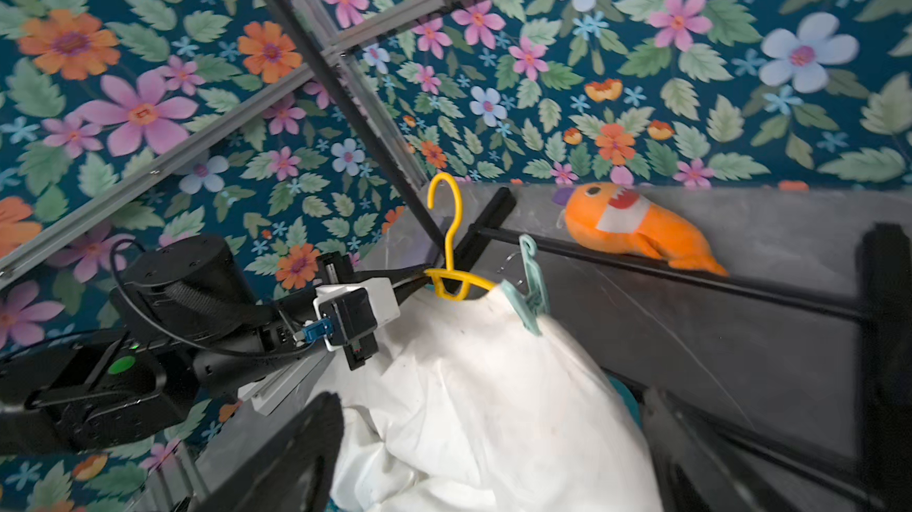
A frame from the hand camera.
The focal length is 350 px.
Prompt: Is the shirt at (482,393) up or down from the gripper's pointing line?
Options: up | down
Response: down

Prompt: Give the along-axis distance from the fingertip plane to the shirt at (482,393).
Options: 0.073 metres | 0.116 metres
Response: 0.116 metres

